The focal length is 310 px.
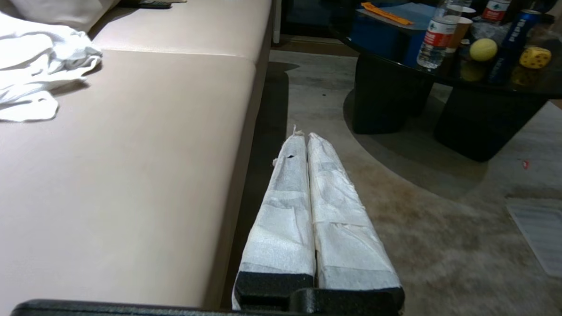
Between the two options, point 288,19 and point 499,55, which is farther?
point 288,19

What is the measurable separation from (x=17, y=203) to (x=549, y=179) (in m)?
1.613

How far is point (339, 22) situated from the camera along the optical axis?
1141mm

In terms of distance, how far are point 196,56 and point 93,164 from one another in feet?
1.576

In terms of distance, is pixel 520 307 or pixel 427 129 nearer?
pixel 520 307

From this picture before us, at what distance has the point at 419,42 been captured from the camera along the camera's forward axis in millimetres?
1032

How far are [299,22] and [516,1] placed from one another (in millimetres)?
1446

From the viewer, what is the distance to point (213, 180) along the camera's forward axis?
1.502 feet

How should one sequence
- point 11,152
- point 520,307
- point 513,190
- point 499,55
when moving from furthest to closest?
point 513,190
point 499,55
point 520,307
point 11,152

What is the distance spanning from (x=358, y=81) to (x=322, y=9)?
1269 millimetres

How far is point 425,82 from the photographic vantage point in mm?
1387

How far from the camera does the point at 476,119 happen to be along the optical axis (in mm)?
1176

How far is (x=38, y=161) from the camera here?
1.466 ft

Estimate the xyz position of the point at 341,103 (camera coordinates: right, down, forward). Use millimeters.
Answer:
(302, -277, 1555)

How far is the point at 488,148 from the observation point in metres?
1.198

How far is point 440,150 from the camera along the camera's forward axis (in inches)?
51.02

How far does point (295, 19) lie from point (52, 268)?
2255 mm

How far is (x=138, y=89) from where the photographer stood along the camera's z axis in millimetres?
636

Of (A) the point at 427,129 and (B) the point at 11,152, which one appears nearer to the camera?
(B) the point at 11,152

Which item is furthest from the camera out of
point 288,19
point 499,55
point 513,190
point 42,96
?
point 288,19

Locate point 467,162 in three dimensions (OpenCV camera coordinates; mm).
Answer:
(755, 19, 1248)

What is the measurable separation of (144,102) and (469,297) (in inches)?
36.16

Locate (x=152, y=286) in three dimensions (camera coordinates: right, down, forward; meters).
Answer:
(-0.139, 0.139, 0.326)
